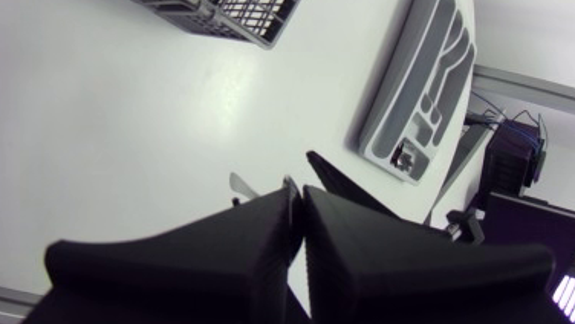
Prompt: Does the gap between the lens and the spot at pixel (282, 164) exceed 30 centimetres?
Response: yes

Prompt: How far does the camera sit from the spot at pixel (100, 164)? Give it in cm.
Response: ~29.1 centimetres

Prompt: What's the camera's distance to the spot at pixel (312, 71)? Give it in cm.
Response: ~43.8 centimetres

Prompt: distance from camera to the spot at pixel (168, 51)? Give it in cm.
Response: ~29.9 centimetres

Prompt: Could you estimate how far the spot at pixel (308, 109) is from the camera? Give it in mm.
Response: ~456 millimetres

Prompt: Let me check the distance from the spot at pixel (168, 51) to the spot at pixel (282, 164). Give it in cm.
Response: ~21.7 centimetres

